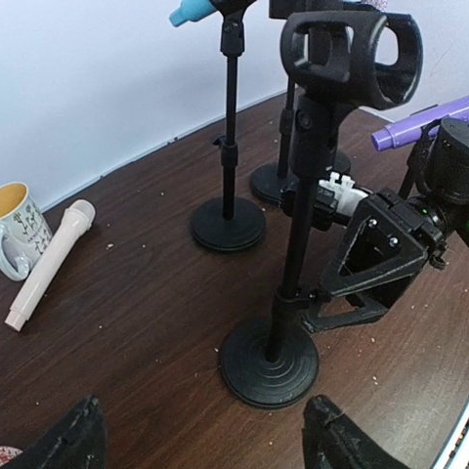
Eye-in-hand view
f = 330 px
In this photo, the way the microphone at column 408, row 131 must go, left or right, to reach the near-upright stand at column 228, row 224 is left.
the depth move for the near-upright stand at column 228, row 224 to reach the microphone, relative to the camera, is closer
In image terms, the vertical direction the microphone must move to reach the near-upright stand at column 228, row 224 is down.
